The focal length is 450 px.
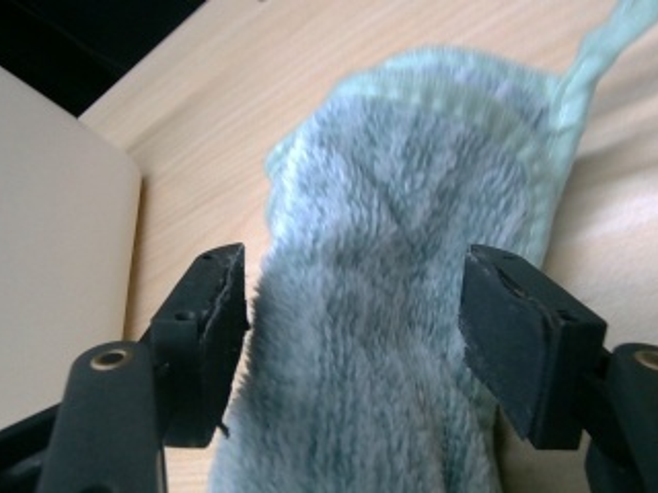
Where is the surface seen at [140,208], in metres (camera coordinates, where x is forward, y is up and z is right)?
(0.329, 0.028, -0.141)

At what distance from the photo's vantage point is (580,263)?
0.424ft

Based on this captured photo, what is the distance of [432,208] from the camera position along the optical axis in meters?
0.101

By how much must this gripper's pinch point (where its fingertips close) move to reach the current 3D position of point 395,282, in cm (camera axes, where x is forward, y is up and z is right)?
(-1.5, -0.1, 1.0)

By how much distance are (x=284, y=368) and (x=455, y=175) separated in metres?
0.056

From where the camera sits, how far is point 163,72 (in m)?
0.443

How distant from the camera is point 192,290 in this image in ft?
0.260

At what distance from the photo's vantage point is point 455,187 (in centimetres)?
10.0

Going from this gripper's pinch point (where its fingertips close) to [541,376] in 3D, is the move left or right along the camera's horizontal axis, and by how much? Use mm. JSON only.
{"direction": "right", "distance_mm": 28}

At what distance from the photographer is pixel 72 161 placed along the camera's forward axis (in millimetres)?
268

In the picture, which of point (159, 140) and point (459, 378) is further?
point (159, 140)

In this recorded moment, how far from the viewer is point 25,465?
59 millimetres

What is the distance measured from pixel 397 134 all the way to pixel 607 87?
0.085 metres

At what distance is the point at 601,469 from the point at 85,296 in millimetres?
250

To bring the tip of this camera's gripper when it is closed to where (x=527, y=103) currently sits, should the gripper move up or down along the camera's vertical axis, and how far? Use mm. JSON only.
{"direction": "up", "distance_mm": 41}

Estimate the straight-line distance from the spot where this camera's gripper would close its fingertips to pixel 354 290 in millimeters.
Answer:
23

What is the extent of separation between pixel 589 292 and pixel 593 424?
6.8 centimetres

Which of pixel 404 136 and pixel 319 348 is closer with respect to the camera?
pixel 319 348

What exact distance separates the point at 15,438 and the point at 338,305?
55 mm

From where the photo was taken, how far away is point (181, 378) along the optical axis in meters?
0.070

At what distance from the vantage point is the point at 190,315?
7.1 cm

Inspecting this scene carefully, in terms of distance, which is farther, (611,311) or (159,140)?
(159,140)

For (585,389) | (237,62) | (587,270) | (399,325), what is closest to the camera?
(585,389)

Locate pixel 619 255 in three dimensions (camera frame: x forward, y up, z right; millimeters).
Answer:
(124, -3, 79)

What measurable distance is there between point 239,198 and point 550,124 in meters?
0.178

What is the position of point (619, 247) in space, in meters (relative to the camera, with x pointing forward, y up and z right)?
(0.125, 0.000, 0.080)

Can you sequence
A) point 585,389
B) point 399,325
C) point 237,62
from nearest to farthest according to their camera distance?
1. point 585,389
2. point 399,325
3. point 237,62
